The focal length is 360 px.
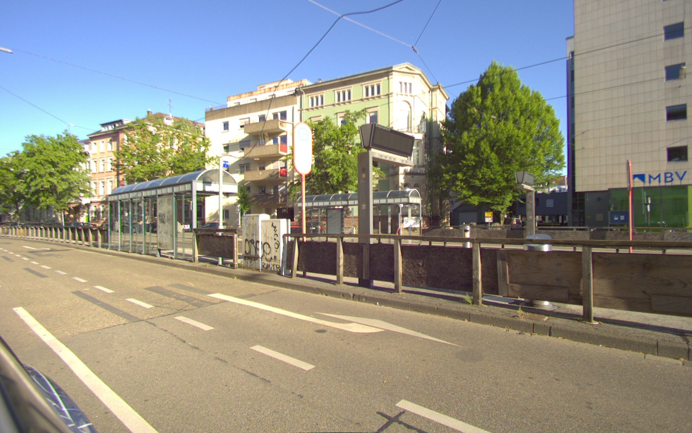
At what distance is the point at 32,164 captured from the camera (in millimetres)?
51616

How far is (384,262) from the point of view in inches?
264

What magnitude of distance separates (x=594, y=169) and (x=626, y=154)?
252 cm

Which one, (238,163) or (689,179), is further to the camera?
(238,163)

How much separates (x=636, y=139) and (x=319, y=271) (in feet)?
116

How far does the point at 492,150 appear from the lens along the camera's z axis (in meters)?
28.6

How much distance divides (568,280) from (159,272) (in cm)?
992

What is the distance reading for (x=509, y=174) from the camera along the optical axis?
29690mm

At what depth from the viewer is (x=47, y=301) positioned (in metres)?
6.74

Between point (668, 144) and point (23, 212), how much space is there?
100049mm

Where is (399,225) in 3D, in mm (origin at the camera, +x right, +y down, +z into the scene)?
(3331, 554, 20284)

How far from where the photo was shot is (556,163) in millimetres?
33296

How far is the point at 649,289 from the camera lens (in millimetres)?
4225

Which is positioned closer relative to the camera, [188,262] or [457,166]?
[188,262]

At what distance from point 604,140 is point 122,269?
38.1 metres

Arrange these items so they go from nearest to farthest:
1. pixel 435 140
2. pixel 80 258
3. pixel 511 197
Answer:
1. pixel 80 258
2. pixel 511 197
3. pixel 435 140

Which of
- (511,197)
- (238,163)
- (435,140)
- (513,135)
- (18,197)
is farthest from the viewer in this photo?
(18,197)

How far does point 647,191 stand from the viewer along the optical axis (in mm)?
27029

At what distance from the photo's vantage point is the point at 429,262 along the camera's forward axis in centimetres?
609

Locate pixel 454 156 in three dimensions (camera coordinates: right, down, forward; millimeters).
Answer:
(11468, -5768, 36126)

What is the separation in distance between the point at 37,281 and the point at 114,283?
228cm

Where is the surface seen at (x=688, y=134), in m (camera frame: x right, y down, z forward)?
(27.82, -6.31, 28.75)

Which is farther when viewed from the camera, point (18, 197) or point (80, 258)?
point (18, 197)
